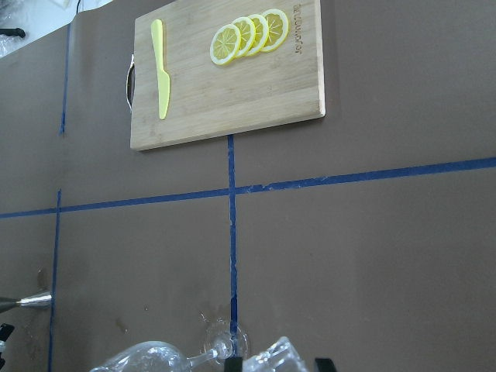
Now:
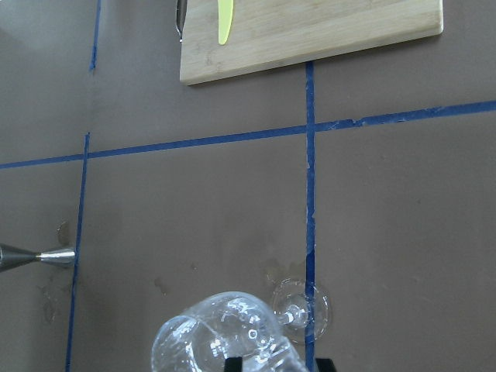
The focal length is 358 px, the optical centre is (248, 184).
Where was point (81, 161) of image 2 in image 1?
[55, 215]
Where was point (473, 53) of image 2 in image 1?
[346, 133]
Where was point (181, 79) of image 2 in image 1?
[131, 147]
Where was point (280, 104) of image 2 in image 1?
[209, 169]
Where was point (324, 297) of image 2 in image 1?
[244, 335]
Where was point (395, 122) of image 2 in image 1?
[293, 188]
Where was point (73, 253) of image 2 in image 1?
[50, 297]
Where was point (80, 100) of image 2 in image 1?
[53, 160]
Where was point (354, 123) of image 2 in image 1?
[263, 188]
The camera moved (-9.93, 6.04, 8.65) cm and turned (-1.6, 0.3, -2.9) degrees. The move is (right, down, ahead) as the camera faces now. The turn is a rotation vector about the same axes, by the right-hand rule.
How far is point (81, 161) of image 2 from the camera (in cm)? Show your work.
Same point in image 1: (55, 215)
Lens distortion: small
Corrected for the turn = (55, 215) rotated by (1.6, -0.3, 2.9) degrees = (52, 195)
Shift in y = 195 − 161 = 34 px
Pixels from centre = 195 − 184 = 11 px
Depth = (focal length × move down − pixels from centre × move ahead) / shift = (358 × 6.04 − 11 × 8.65) / 34 = (2162.32 − 95.15) / 34 = 2067.17 / 34 = 60.8 cm
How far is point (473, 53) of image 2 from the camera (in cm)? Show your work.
Same point in image 1: (346, 133)
Lens distortion: small
Corrected for the turn = (346, 133) rotated by (1.6, -0.3, 2.9) degrees = (347, 128)
Shift in x = 347 − 473 = -126 px
Pixels from centre = 347 − 248 = 99 px
Depth = (focal length × move right − pixels from centre × move ahead) / shift = (358 × (-9.93) − 99 × 8.65) / (-126) = (-3554.94 − 856.35) / (-126) = -4411.29 / (-126) = 35.0 cm
